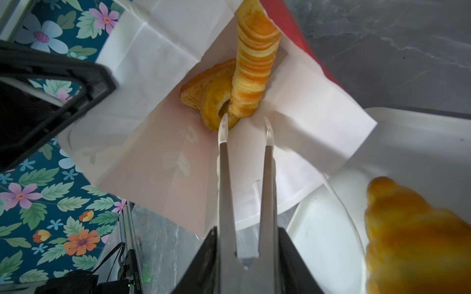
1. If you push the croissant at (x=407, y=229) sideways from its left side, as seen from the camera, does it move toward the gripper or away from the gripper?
away from the gripper
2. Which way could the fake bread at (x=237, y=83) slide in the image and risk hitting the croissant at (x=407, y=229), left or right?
right
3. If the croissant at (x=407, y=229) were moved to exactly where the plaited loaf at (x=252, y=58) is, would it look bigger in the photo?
no
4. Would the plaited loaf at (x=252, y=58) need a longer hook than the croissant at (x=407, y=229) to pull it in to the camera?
yes
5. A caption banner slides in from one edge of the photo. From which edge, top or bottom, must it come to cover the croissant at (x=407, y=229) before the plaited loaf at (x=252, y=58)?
bottom
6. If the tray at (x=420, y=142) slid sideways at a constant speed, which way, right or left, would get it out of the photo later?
left
